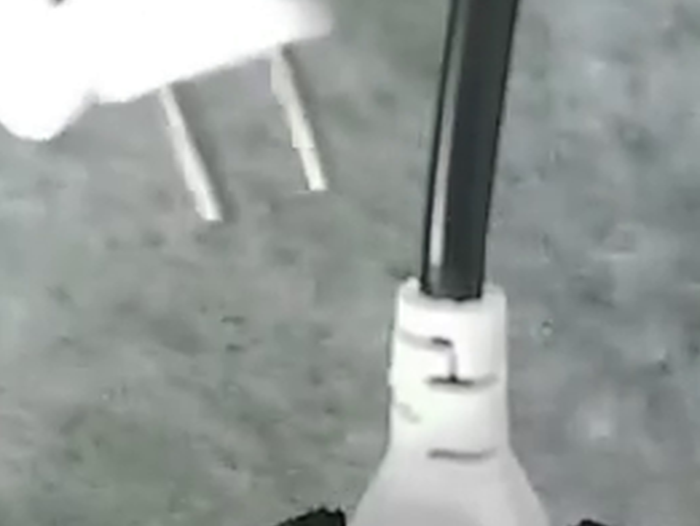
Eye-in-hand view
<question>Could you figure out which of the spot at pixel <111, 452> and the spot at pixel <650, 22> is farther away?</question>
<answer>The spot at pixel <111, 452>.</answer>
<question>Which sits further from the lens, the spot at pixel <148, 516> or the spot at pixel <586, 398>?</question>
<answer>The spot at pixel <148, 516>.</answer>
<question>Say the depth of the spot at pixel <151, 229>.</question>
<answer>0.182 m.</answer>
<question>how far away is the spot at pixel <671, 285> from the camera in this shot</question>
<answer>0.166 m.</answer>
<question>Depth reading at the spot at pixel <20, 379>?</question>
<answer>0.199 m.</answer>
